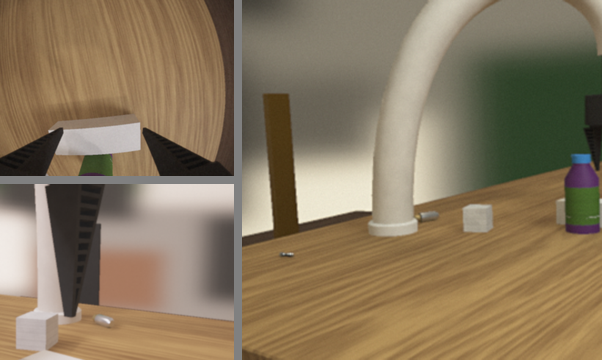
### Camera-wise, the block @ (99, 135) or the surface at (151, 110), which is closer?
The block @ (99, 135).

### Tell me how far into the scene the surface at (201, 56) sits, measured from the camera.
8.2 in.

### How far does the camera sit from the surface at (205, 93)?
8.5 in.

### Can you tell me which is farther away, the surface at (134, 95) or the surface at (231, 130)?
The surface at (231, 130).

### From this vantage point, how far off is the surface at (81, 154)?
6.5 in.

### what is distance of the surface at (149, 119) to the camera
8.3 in.

